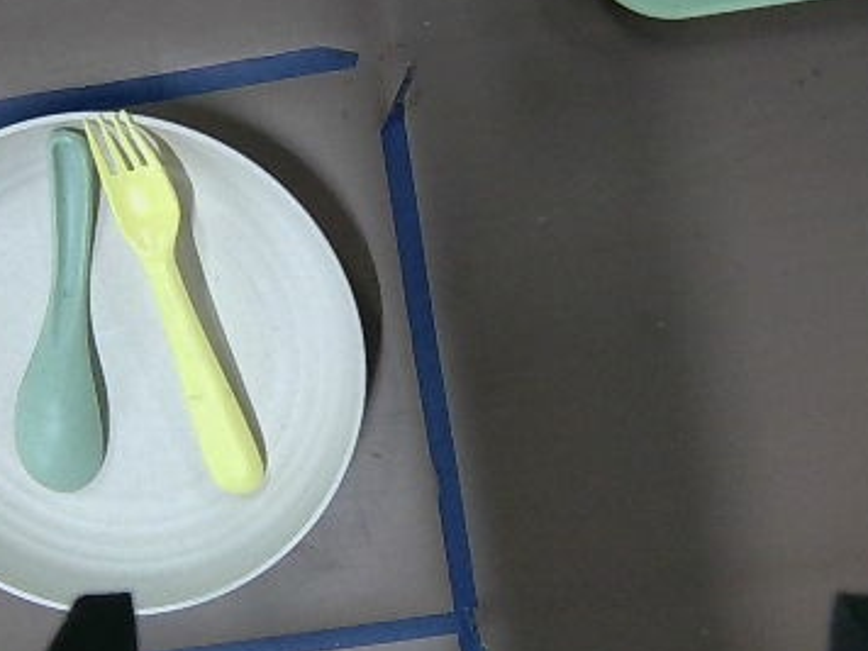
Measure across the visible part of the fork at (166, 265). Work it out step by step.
Real size ~ 15.7 cm
Endpoints: (111, 116), (251, 490)
Size in pixels = sqrt((251 - 111)**2 + (490 - 116)**2) = 399 px
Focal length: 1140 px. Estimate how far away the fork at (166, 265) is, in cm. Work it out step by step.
Distance = focal length * real size / size in pixels = 1140 * 15.7 / 399 = 44.9 cm
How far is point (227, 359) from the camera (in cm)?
46.0
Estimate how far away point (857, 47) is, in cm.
42.9
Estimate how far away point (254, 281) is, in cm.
45.1
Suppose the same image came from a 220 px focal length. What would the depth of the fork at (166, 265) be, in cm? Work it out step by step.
Distance = focal length * real size / size in pixels = 220 * 15.7 / 399 = 8.7 cm
